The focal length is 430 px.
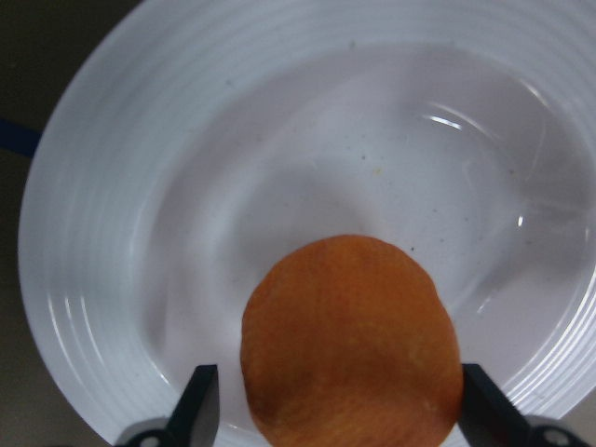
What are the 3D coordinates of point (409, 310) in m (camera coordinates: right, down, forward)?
(0.032, 0.025, 0.127)

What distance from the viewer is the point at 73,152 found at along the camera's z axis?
115mm

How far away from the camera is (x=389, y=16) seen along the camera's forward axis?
0.11 metres

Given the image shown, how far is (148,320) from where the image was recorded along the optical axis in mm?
151

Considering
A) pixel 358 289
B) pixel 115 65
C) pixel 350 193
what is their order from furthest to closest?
pixel 350 193 → pixel 358 289 → pixel 115 65

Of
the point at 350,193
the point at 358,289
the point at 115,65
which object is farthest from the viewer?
the point at 350,193

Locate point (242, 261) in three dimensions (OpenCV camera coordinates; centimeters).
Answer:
(-2.2, 1.4, 16.5)

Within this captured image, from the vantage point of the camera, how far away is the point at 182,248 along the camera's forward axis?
148 millimetres

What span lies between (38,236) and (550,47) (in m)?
0.15

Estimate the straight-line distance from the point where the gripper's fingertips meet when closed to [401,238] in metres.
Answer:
0.06

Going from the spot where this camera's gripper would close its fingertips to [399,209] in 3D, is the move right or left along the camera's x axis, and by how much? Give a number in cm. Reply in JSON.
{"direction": "right", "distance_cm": 2.6}

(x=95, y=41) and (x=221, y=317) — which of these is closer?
(x=95, y=41)

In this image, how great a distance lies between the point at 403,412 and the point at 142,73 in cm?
11.2

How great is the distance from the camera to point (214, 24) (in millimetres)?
107

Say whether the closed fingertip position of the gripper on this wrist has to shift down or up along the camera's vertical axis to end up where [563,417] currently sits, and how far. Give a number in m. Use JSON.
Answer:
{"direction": "down", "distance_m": 0.052}

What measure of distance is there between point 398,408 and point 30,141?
143mm

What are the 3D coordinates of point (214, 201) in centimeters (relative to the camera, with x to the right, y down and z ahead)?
(-2.9, -0.8, 14.5)

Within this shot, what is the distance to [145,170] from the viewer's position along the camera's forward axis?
12.5cm

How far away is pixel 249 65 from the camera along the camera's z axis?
115mm

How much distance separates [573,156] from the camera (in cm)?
14.2

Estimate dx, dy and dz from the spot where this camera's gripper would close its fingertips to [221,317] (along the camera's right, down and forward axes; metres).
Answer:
(-0.044, -0.021, 0.011)

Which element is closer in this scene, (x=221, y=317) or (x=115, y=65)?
(x=115, y=65)

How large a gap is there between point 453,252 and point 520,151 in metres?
0.05

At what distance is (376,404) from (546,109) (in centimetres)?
10.2

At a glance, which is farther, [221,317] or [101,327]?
[221,317]

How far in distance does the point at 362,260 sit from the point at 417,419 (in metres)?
0.05

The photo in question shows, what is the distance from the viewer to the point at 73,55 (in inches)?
5.27
